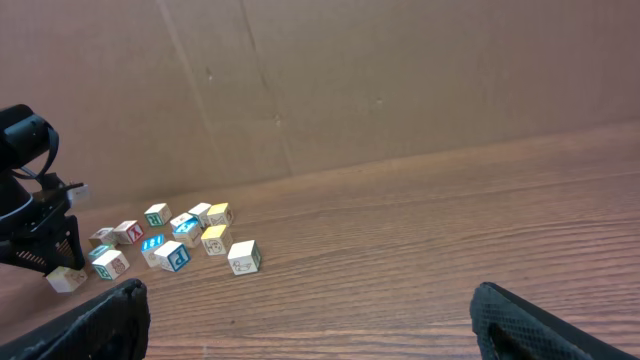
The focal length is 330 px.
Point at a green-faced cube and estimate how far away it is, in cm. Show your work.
Position in the image: (158, 213)
Edges: (147, 220), (169, 209)
Size in pixels = sqrt((169 - 147)^2 + (220 - 209)^2) = 25 px
Actual size ≈ 4.2 cm
Distance = focal length * actual size / size in pixels = 330 * 4.2 / 25 = 55.4 cm
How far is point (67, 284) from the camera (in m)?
0.46
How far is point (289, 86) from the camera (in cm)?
58.8
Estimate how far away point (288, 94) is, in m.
0.59
